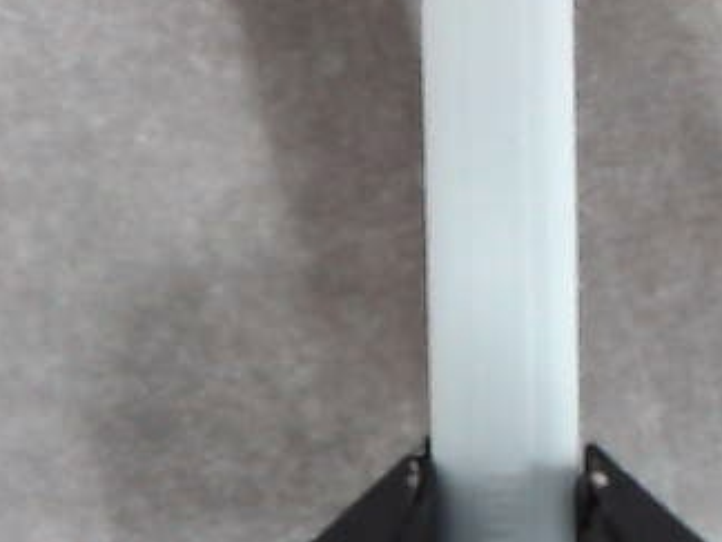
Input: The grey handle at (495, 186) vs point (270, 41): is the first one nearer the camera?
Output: Yes
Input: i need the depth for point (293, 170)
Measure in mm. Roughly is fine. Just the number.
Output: 176
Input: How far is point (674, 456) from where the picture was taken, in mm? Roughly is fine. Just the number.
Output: 170
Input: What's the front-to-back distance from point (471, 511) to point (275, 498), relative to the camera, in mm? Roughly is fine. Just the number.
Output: 55
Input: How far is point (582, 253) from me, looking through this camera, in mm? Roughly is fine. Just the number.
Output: 173
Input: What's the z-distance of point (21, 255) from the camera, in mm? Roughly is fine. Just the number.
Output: 177
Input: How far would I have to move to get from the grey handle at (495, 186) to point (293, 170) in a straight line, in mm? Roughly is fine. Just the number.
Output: 68
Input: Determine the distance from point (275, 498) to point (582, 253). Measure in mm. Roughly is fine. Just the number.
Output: 67
